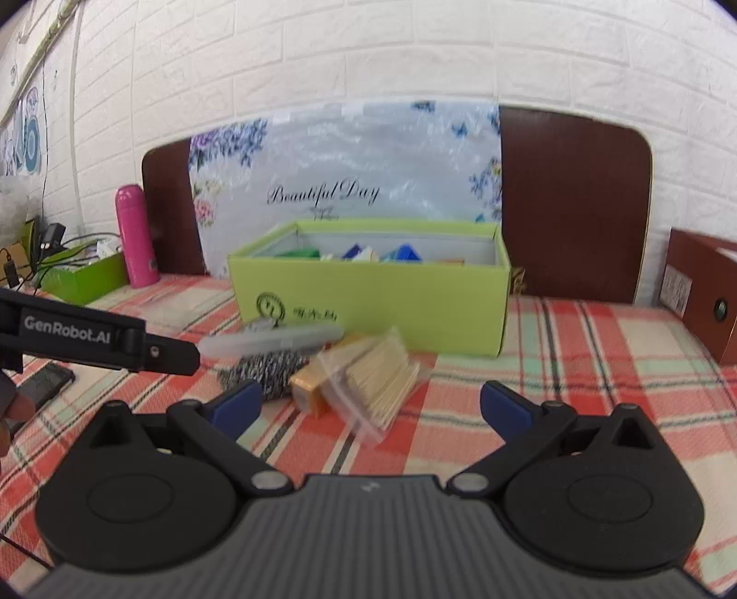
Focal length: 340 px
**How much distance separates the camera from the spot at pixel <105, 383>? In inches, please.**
Roughly 11.0 in from the viewpoint.

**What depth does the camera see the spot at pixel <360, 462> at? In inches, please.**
Maybe 8.1 in.

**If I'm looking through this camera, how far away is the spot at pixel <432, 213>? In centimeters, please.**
It's 42.0 cm away.

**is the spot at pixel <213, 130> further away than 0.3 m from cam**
Yes.

